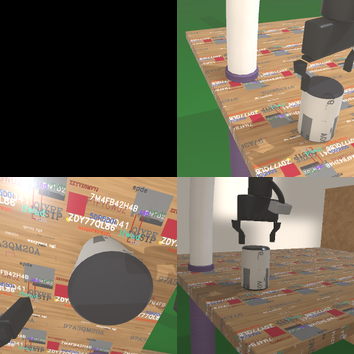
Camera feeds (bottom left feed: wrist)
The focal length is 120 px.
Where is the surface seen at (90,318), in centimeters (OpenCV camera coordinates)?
(0.2, 4.8, 10.9)

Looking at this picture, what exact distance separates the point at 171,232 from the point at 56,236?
183mm

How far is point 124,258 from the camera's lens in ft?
0.290

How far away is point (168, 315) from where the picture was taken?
1.036 metres

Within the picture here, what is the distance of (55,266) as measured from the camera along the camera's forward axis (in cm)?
21.1

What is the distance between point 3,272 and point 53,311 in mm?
117

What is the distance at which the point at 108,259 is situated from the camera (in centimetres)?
8.8

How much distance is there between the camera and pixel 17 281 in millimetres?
225

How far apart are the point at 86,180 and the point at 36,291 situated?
0.202 m

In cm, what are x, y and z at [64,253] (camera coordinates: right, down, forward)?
(-4.1, -2.0, 20.3)

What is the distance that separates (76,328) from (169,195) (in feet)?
0.960

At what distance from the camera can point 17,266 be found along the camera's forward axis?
214 millimetres

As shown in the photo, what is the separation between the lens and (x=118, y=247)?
108 mm

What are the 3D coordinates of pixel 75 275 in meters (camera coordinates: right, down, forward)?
(-0.011, 0.008, 0.096)

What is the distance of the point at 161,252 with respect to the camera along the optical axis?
0.195 meters

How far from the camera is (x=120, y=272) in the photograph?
9.2 cm

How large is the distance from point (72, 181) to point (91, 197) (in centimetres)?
3.2
